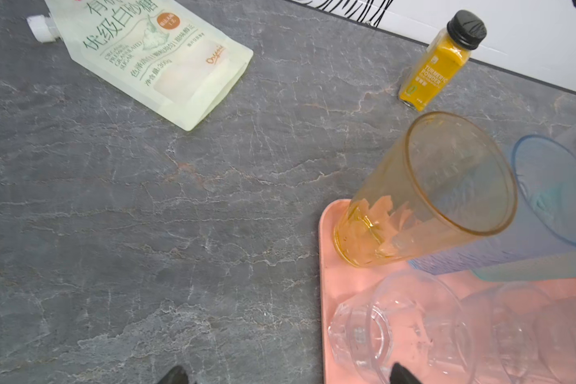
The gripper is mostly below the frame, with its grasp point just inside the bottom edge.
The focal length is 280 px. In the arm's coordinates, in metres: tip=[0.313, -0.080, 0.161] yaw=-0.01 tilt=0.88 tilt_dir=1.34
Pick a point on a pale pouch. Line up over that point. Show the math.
Pale pouch: pixel (130, 34)
Going straight down, the gripper lands at: (240, 357)
Gap right in the image ~ -0.140 m
Gap up in the image ~ 0.302 m
Image right, in the arm's axes = (cos(yaw), sin(yaw)) = (cos(-0.01), sin(-0.01)) = (1.000, -0.010)
Image up, in the arm's axes = (-sin(yaw), cos(yaw)) = (0.010, 1.000)
Move = gap right * image right + gap up * image up = -0.140 * (1.000, -0.010) + 0.302 * (0.010, 1.000) = (-0.137, 0.303) m
Target = tip + move = (0.313, -0.080) + (-0.137, 0.303) = (0.176, 0.223) m
Length of the move = sqrt((-0.137)**2 + 0.303**2) = 0.333 m
Lined up before moving (within 0.02 m)? 0.333 >= 0.02, so no
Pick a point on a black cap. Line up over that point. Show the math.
Black cap: pixel (466, 27)
Going straight down, the gripper lands at: (240, 357)
Gap right in the image ~ 0.217 m
Gap up in the image ~ 0.314 m
Image right, in the arm's axes = (cos(yaw), sin(yaw)) = (cos(-0.01), sin(-0.01)) = (1.000, -0.010)
Image up, in the arm's axes = (-sin(yaw), cos(yaw)) = (0.010, 1.000)
Move = gap right * image right + gap up * image up = 0.217 * (1.000, -0.010) + 0.314 * (0.010, 1.000) = (0.220, 0.312) m
Target = tip + move = (0.313, -0.080) + (0.220, 0.312) = (0.533, 0.232) m
Length of the move = sqrt(0.220**2 + 0.312**2) = 0.382 m
Lined up before moving (within 0.02 m)? 0.382 >= 0.02, so no
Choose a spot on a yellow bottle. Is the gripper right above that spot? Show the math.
Yellow bottle: pixel (446, 54)
Going straight down, the gripper lands at: (240, 357)
Gap right in the image ~ 0.214 m
Gap up in the image ~ 0.305 m
Image right, in the arm's axes = (cos(yaw), sin(yaw)) = (cos(-0.01), sin(-0.01)) = (1.000, -0.010)
Image up, in the arm's axes = (-sin(yaw), cos(yaw)) = (0.010, 1.000)
Move = gap right * image right + gap up * image up = 0.214 * (1.000, -0.010) + 0.305 * (0.010, 1.000) = (0.217, 0.303) m
Target = tip + move = (0.313, -0.080) + (0.217, 0.303) = (0.530, 0.223) m
Length of the move = sqrt(0.217**2 + 0.303**2) = 0.373 m
Lined up (within 0.02 m)? 0.373 >= 0.02, so no
